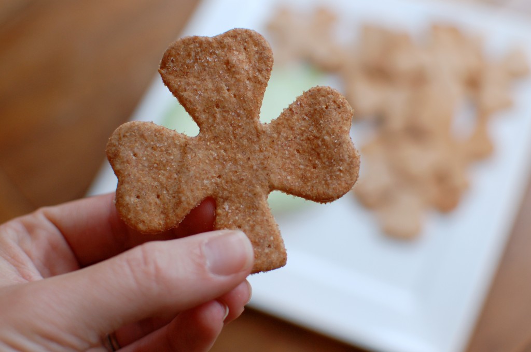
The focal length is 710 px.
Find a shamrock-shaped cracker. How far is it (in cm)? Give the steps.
Position in the image: (232, 146)
Opposite edges: (109, 158), (349, 135)
Span in pixels = √((349 − 109)² + (158 − 135)²) = 241 px
True span ≈ 7.0 cm
Distance = focal length × true span / span in pixels = 710 × 7.0 / 241 = 20.6 cm
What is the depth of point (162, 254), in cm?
19.7
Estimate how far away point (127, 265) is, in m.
0.196
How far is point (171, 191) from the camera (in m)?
0.204
